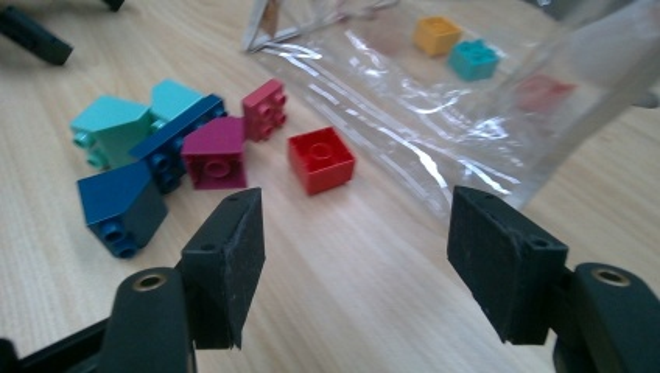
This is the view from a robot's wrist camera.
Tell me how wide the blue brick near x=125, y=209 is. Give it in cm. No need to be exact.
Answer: 4 cm.
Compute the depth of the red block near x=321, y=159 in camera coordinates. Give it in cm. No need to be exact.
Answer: 20 cm.
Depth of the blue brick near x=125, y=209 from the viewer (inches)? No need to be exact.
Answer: 6 in.
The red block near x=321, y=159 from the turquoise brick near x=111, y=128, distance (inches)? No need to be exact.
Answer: 5 in.
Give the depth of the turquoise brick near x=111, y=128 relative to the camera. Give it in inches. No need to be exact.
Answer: 7 in.
